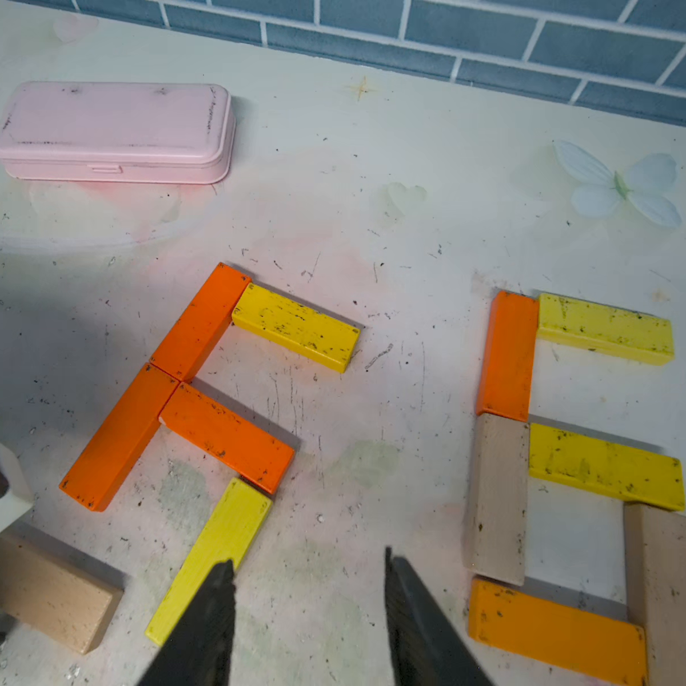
fingertip plane to the yellow side bar at pixel 633,475 ... 119 mm
the orange block at pixel 95,477 sideways distance from gripper ... left by 131 mm
measured fingertip distance to the yellow block at pixel 312,334 ... 193 mm
the orange block at pixel 95,477 depth estimate ... 242 mm
move to the pink case at pixel 76,132 in tool frame ... left by 196 mm, up by 100 mm, forward by 312 mm
the yellow side bar at pixel 633,475 sideways correction ... right by 201 mm
